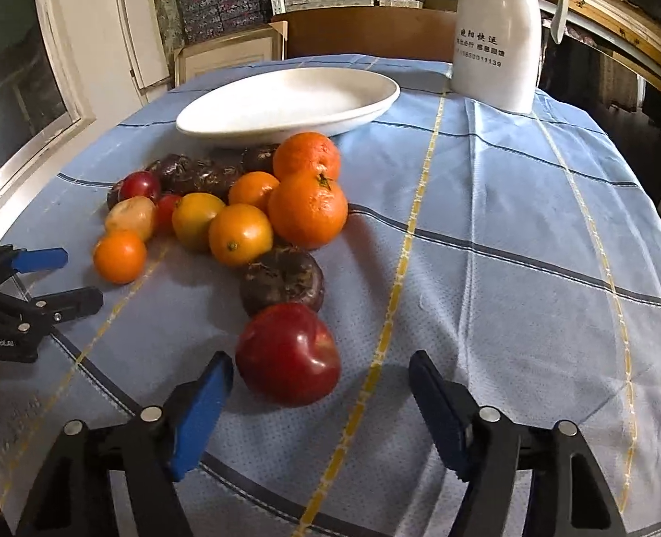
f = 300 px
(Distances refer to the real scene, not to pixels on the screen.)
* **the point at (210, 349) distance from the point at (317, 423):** 6cm
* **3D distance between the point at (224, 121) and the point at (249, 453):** 36cm
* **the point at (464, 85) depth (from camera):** 35cm
